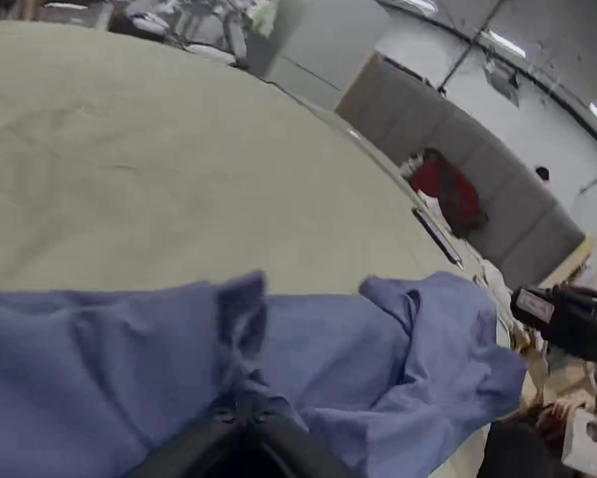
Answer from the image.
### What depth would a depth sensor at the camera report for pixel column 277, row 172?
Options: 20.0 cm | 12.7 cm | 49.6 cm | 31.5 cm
31.5 cm

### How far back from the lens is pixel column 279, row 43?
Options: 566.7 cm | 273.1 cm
273.1 cm

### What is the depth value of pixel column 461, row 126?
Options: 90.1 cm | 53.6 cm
90.1 cm

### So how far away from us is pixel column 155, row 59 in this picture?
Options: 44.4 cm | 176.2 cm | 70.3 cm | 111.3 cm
44.4 cm

